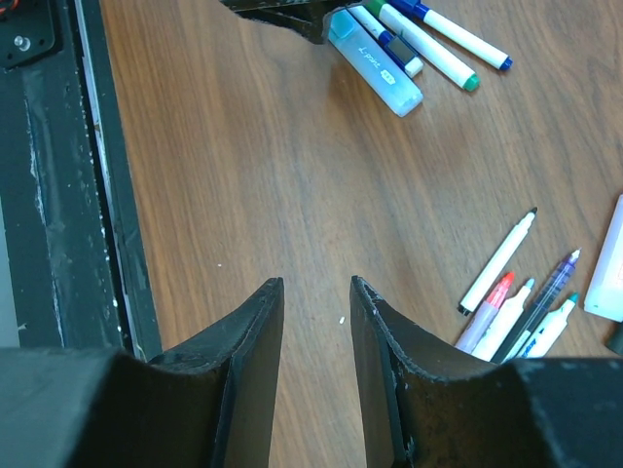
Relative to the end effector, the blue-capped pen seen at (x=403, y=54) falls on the right.
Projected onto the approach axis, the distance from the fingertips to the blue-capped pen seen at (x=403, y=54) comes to twenty centimetres.
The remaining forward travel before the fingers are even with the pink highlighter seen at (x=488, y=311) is five centimetres.
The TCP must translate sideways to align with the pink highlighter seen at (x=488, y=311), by twelve centimetres to the right.
